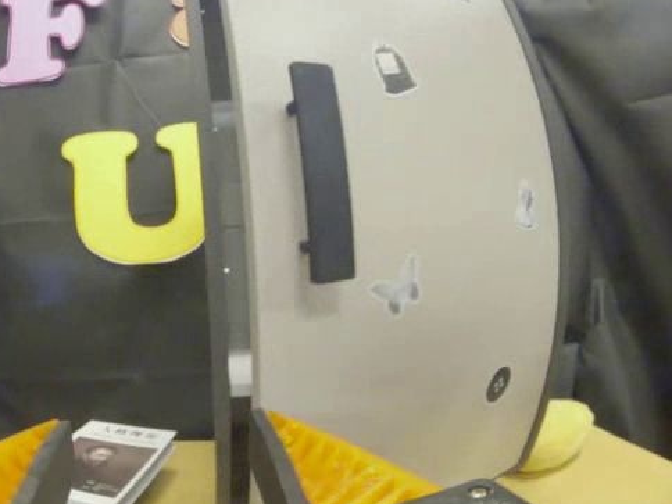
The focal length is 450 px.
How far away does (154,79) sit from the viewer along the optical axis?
780mm

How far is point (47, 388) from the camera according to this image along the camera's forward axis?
0.728 meters

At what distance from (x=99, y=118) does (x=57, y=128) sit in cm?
8.6

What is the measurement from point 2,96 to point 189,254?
536mm

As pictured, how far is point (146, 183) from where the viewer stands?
2.619ft

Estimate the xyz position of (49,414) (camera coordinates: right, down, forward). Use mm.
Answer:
(-554, 415, 734)

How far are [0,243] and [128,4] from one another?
639mm

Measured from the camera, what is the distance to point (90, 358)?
2.518 ft

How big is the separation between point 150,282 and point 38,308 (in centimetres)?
23.5

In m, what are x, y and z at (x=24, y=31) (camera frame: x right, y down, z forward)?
(-0.603, -0.527, 0.637)

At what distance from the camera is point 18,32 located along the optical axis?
632mm

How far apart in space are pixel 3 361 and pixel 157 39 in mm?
836

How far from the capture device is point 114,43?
0.733m

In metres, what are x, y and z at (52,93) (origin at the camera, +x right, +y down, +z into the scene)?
(-0.527, -0.350, 0.671)

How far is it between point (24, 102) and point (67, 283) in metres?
0.426

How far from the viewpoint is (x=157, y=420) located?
869mm

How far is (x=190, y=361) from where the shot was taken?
883 mm

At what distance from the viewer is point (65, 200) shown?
2.334ft
